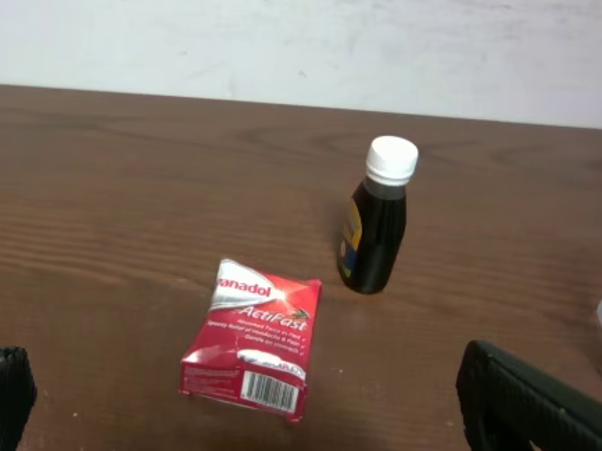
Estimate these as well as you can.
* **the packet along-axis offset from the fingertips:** 110 millimetres
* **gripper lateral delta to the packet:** right: 6 millimetres
